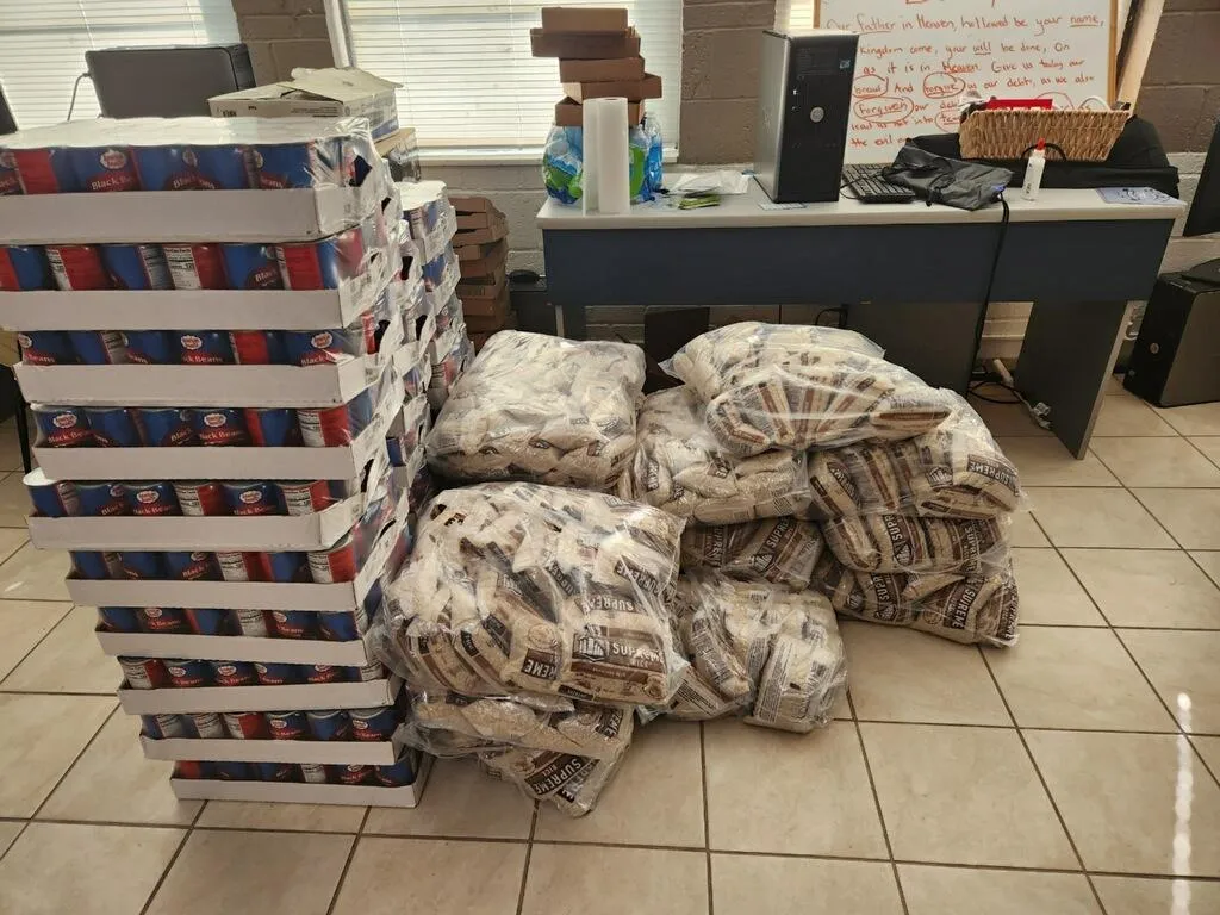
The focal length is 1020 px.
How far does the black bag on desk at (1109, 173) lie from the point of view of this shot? around 7.4 feet
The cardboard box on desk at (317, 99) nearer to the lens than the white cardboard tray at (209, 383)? no
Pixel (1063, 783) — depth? around 5.2 feet
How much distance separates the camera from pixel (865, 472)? around 5.8 feet
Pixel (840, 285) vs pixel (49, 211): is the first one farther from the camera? yes
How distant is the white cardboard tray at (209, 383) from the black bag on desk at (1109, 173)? around 6.3 feet
